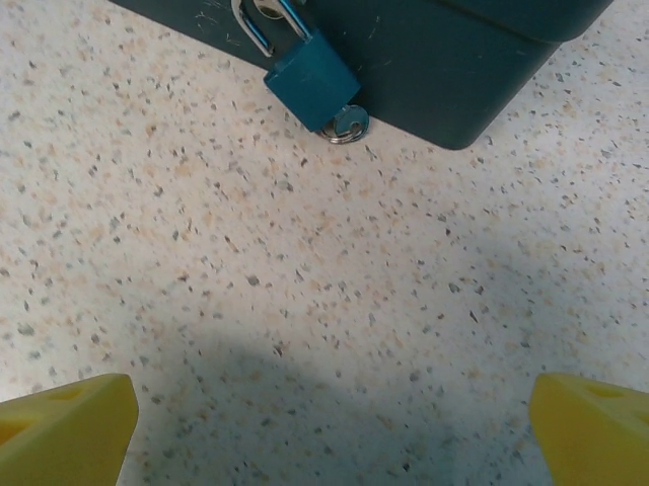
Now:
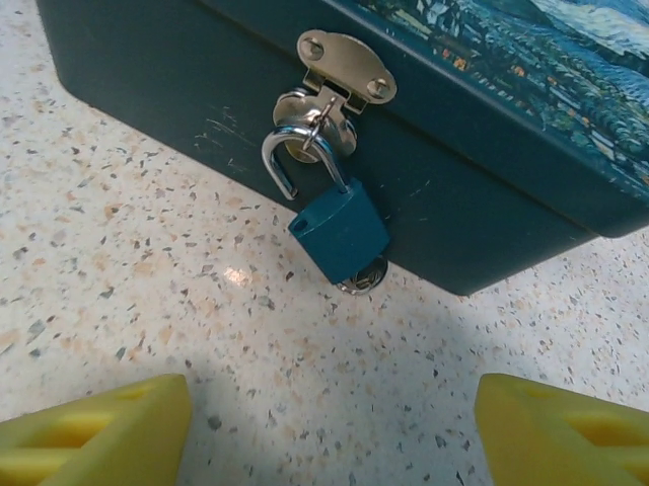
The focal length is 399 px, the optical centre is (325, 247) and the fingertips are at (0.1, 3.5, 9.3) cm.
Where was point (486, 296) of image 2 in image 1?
[501, 159]
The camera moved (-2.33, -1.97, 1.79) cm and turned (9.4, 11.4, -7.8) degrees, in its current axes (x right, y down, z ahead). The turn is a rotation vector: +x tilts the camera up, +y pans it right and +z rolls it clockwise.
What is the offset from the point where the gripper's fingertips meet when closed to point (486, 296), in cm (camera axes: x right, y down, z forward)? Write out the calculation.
Same point in image 1: (501, 159)
Lens distortion: small
With the camera's turn undone = (501, 159) rotated by (-9.4, -11.4, 7.8) degrees = (416, 247)
Disparity in x = 416 − 486 = -70 px
Pixels from centre = 416 − 325 = 91 px
Depth = (focal length × move right − pixels from centre × move ahead) ÷ disparity = (399 × (-2.33) − 91 × 1.79) ÷ (-70) = (-929.67 − 162.89) ÷ (-70) = -1092.56 ÷ (-70) = 15.6 cm
Right of the camera = (x − centre x) × depth ÷ focal length = (486 − 325) × 15.6 ÷ 399 = 6.3 cm
Down from the camera = (y − centre y) × depth ÷ focal length = (296 − 247) × 15.6 ÷ 399 = 1.9 cm
From the fingertips = (right, down, depth) − fingertips = (6.3, 1.9, 15.6) − (0.1, 3.5, 9.3) = (6.2, -1.6, 6.3) cm
Would the fingertips close on that exact spot? no
